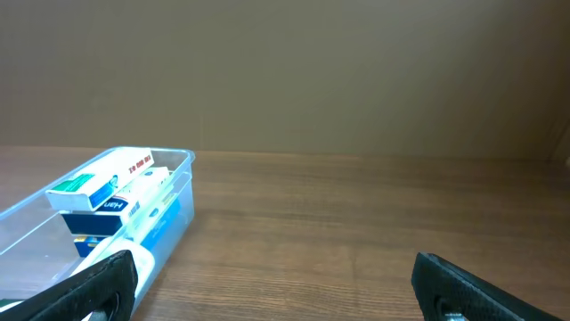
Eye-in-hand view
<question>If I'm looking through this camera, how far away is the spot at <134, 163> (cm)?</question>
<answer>36.2</answer>
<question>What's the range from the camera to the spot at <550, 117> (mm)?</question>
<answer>558</answer>
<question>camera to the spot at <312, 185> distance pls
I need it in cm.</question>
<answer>51.4</answer>
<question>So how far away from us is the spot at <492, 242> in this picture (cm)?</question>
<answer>38.2</answer>
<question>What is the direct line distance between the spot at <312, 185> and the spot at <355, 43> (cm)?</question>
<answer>27.1</answer>
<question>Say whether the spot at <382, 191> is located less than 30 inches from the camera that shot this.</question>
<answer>Yep.</answer>
